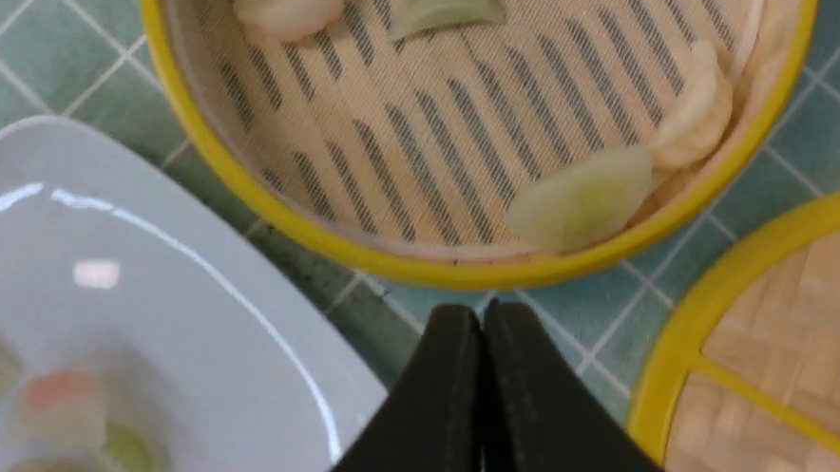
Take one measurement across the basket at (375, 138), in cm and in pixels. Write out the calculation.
Real size ≈ 24.4 cm
Edges: (147, 38), (809, 38)
Apparent size = 809 − 147 = 662 px
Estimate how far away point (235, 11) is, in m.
0.355
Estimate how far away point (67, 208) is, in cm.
36.8
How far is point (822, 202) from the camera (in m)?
0.366
